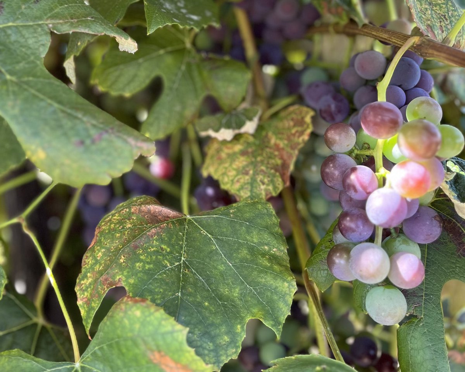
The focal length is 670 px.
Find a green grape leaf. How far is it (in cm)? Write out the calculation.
Pixel: (193, 269)
Edge pixels: (86, 252), (295, 286)
Span in pixels = sqrt((295 - 86)^2 + (286 - 252)^2) = 212 px
Actual span ≈ 10.7 cm
Depth = focal length * actual span / span in pixels = 670 * 10.7 / 212 = 33.8 cm
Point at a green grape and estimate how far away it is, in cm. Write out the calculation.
Pixel: (386, 305)
Edge pixels: (367, 293), (403, 316)
Span in pixels = sqrt((403 - 367)^2 + (316 - 293)^2) = 43 px
Actual span ≈ 2.0 cm
Depth = focal length * actual span / span in pixels = 670 * 2.0 / 43 = 31.2 cm
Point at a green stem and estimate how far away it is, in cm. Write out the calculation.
Pixel: (56, 291)
Edge pixels: (23, 221), (79, 358)
Span in pixels = sqrt((79 - 23)^2 + (358 - 221)^2) = 148 px
Actual span ≈ 7.6 cm
Depth = focal length * actual span / span in pixels = 670 * 7.6 / 148 = 34.4 cm
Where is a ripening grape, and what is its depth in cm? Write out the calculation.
Pixel: (381, 119)
Edge pixels: (360, 116), (402, 123)
Span in pixels = sqrt((402 - 360)^2 + (123 - 116)^2) = 43 px
Actual span ≈ 1.9 cm
Depth = focal length * actual span / span in pixels = 670 * 1.9 / 43 = 29.6 cm
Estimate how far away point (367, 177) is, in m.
0.295
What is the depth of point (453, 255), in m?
0.339
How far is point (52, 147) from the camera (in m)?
0.278
